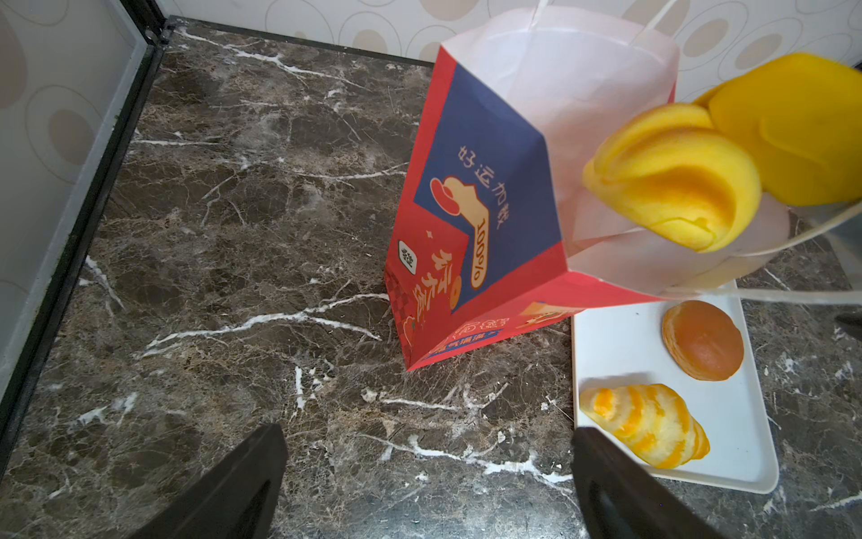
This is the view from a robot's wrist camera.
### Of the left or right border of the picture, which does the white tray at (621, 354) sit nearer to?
right

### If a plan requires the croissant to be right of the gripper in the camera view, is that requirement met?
yes

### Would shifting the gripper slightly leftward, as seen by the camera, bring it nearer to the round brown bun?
no

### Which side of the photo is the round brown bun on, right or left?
right

